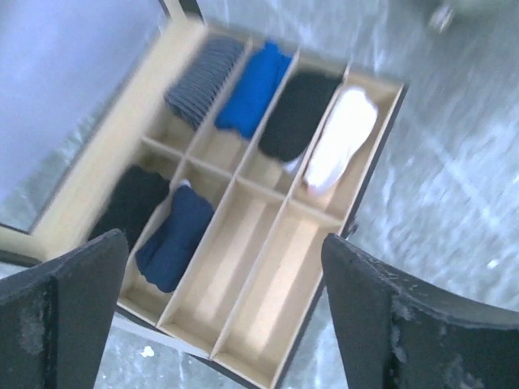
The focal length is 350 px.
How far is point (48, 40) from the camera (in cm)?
31.7
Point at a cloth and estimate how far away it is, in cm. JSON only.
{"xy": [241, 113], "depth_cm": 38.0}
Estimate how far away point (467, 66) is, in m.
0.415
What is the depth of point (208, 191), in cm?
40.6
